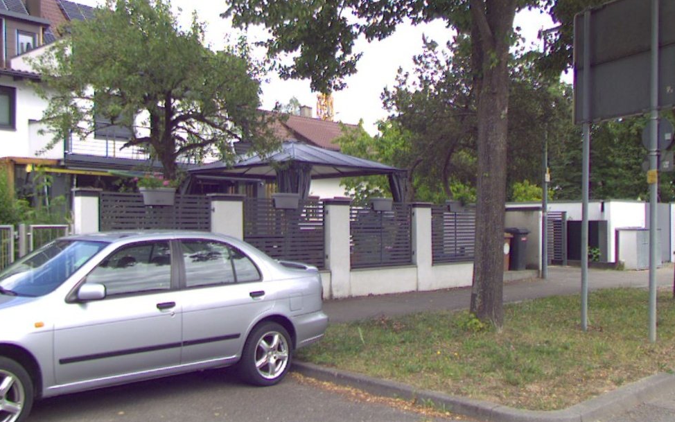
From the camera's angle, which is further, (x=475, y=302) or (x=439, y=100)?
(x=439, y=100)

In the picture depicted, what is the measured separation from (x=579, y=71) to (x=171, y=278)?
22.0 feet

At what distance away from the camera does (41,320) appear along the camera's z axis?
4638mm

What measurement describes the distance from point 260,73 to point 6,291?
7637 mm

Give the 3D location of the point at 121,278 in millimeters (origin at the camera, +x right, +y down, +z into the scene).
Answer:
(-2073, 625, 6416)

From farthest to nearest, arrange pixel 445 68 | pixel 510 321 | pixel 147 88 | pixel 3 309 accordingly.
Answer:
pixel 147 88
pixel 510 321
pixel 445 68
pixel 3 309

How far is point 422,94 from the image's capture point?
1629 centimetres

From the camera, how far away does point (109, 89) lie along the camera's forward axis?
11.3m

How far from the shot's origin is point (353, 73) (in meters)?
11.9

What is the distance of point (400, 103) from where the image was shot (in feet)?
55.8

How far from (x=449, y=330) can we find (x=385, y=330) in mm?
816

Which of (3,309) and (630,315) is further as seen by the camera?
(630,315)

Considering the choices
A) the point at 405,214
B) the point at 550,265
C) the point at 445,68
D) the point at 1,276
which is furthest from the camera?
the point at 550,265

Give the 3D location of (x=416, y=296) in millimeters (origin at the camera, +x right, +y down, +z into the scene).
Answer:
(1429, 1511, 12868)

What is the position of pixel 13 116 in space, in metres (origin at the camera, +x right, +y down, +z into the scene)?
(-9.30, -2.61, 18.99)

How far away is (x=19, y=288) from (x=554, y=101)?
45.2ft

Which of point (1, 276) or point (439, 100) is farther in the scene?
point (439, 100)

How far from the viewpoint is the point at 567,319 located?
9.60 metres

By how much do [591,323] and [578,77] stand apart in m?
3.22

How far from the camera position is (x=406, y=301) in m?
12.1

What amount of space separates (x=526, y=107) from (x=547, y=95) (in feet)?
2.57

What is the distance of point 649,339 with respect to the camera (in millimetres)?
8297

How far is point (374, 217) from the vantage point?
13.4 meters
